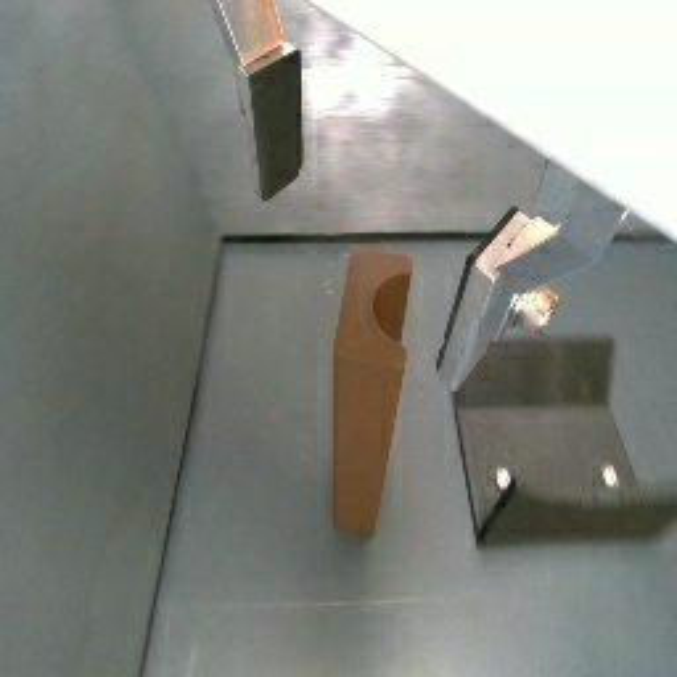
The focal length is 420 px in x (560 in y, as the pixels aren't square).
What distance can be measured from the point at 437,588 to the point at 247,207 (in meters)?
0.296

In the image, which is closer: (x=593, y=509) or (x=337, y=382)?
(x=337, y=382)

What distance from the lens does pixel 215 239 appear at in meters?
0.396

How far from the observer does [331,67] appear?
389 mm

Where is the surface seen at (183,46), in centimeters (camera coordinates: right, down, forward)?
(-13.9, -20.9, 38.8)

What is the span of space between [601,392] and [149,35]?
0.457m

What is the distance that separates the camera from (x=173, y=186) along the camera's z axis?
1.217 feet

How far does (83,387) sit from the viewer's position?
0.846ft

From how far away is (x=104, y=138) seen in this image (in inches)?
12.89

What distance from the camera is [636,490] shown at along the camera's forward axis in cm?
28.5

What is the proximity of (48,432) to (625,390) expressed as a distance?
412mm

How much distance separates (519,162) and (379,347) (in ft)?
1.035

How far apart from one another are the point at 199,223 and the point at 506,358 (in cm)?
28.0

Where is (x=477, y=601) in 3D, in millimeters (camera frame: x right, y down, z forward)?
(93, 123, 260)

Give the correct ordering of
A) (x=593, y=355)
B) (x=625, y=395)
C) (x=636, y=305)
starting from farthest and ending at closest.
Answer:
(x=636, y=305), (x=625, y=395), (x=593, y=355)

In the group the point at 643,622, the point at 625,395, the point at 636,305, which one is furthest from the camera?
the point at 636,305

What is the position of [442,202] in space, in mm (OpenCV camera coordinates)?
(109, -101, 401)

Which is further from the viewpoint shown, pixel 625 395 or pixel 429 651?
pixel 625 395

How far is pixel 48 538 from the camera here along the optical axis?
22.1cm

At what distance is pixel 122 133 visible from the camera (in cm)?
34.4

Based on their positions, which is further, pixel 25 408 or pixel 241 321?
pixel 241 321

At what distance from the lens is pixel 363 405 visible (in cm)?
18.1

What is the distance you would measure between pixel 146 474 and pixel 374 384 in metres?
0.182
